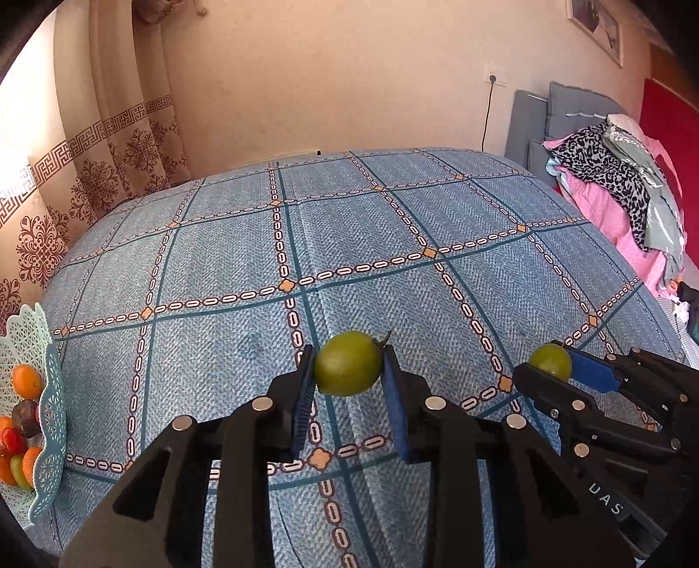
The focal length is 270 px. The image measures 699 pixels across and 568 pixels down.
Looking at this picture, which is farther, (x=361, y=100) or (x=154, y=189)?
(x=361, y=100)

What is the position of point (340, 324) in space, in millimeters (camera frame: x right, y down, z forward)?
(-4, 26, 185)

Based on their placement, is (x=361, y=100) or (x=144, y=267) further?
(x=361, y=100)

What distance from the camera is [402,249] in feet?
0.772

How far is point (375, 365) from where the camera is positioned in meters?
0.110

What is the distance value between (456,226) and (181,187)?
41.6 centimetres

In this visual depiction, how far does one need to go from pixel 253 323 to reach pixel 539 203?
384mm

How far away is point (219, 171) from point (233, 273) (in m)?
1.058

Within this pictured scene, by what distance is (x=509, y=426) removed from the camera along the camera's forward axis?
0.205ft

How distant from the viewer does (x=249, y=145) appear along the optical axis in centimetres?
98.7

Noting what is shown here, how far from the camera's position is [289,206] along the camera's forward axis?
28.7 cm

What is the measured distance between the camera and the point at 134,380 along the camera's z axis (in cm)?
14.2

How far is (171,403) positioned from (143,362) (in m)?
0.046

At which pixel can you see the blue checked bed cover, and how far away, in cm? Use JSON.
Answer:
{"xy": [244, 245], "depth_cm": 24.0}

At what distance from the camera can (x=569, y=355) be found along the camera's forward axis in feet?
0.371

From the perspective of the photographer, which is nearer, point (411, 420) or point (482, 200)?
point (411, 420)

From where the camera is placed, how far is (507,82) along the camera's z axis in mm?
954

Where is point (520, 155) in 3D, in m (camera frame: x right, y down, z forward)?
(0.998, -0.753, 1.170)
